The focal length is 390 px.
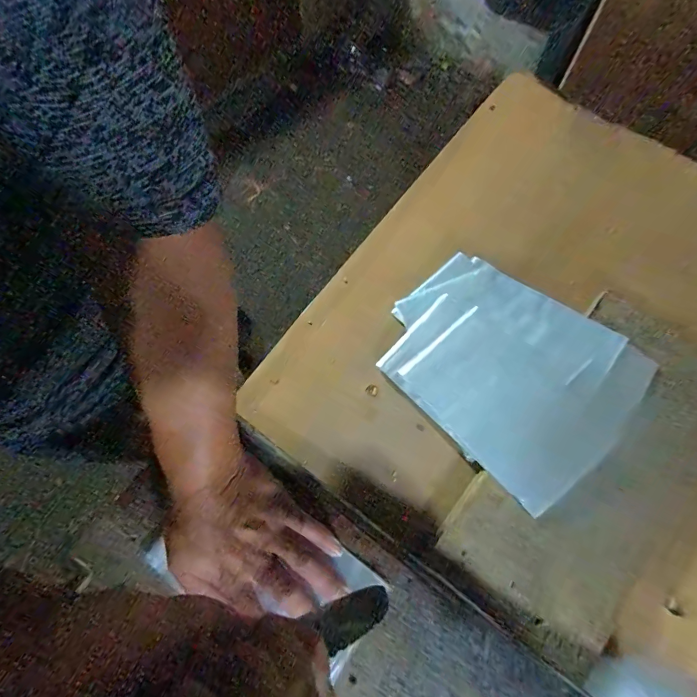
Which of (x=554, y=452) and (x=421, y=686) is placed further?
(x=554, y=452)

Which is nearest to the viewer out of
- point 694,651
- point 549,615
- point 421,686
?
point 421,686

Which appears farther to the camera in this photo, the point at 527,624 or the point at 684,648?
the point at 684,648

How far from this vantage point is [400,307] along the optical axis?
44.6 cm

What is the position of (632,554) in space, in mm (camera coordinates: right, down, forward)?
(263, 190, 364)

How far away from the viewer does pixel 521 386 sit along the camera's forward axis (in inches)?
16.06

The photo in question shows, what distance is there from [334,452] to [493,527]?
16.8cm

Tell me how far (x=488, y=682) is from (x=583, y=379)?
281 millimetres

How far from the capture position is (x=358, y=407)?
0.427 metres

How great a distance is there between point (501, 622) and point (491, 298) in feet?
0.995

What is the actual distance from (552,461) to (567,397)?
66mm

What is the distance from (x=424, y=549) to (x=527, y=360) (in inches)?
8.49

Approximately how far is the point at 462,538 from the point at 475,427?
10.5 cm

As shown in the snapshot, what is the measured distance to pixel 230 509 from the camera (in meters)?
0.321

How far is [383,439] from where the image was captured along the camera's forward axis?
0.415 metres

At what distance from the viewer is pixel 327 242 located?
399 millimetres

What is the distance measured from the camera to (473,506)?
0.376 m

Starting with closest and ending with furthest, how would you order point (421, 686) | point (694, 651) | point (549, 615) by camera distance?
point (421, 686)
point (549, 615)
point (694, 651)

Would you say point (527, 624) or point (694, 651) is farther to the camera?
point (694, 651)

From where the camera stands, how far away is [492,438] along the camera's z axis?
395 mm

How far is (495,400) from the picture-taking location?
407 millimetres

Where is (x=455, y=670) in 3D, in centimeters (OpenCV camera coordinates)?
(8.4, 25.4, 31.1)

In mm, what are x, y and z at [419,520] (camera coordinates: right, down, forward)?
(67, 162, 371)
